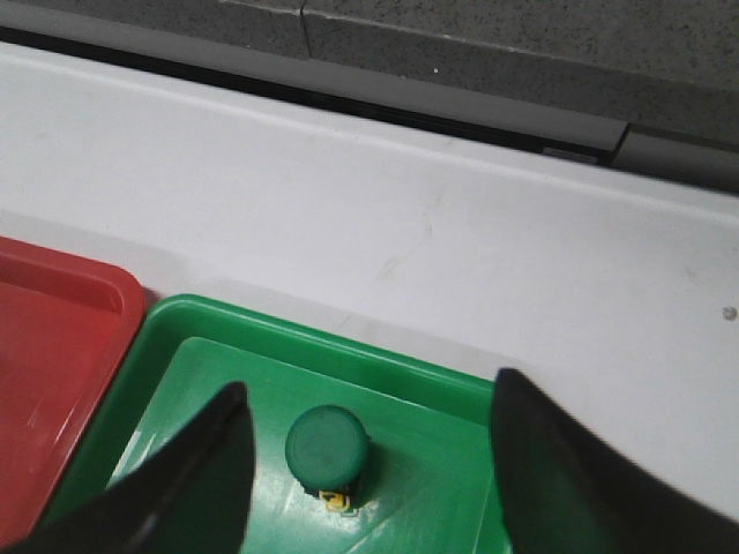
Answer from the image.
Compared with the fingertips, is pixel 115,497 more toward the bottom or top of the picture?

Bottom

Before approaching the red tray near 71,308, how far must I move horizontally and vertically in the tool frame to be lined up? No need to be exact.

Left 21 centimeters / down 9 centimeters

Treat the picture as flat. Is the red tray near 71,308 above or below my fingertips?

Above

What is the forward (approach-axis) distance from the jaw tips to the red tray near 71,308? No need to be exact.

26 centimeters

